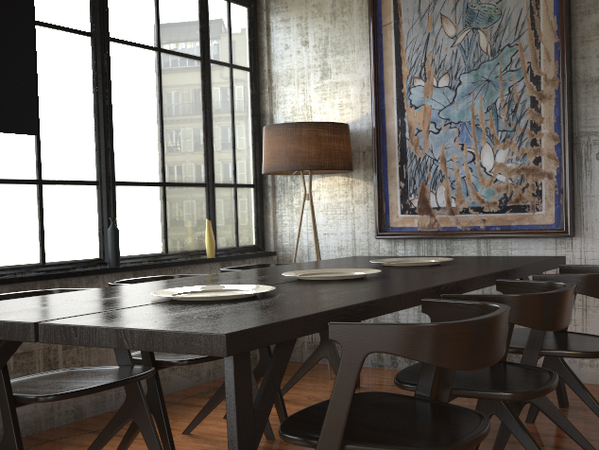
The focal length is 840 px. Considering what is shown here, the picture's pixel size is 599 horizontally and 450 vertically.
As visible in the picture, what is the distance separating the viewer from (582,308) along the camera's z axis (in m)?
6.17

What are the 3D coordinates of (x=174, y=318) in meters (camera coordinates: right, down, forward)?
(-0.42, 0.32, 2.85)

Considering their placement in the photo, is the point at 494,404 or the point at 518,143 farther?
the point at 518,143

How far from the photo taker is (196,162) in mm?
6904

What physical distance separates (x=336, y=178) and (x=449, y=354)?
4.77 m

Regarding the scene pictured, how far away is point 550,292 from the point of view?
3380mm

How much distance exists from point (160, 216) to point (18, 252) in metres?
1.34

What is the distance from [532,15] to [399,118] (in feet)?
4.34

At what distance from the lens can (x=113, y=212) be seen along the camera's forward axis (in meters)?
6.06

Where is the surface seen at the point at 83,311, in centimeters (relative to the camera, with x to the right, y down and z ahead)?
(-80, 32, 316)

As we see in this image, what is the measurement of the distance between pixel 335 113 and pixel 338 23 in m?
0.78

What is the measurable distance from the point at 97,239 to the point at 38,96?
3.49 ft

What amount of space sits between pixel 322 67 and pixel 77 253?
278 cm

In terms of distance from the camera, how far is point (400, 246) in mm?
6978

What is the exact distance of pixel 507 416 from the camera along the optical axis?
4.05 metres

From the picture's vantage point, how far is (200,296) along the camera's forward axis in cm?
357

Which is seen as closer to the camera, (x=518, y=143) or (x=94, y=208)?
(x=94, y=208)

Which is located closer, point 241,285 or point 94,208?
point 241,285

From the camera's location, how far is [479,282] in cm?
417

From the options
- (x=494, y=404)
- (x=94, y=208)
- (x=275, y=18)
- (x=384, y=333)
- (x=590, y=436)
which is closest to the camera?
(x=384, y=333)

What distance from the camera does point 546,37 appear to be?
621cm

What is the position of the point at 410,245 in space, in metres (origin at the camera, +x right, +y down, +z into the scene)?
(0.92, 0.17, 6.92)

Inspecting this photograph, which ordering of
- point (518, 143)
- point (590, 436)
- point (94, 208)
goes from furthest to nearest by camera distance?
1. point (518, 143)
2. point (94, 208)
3. point (590, 436)
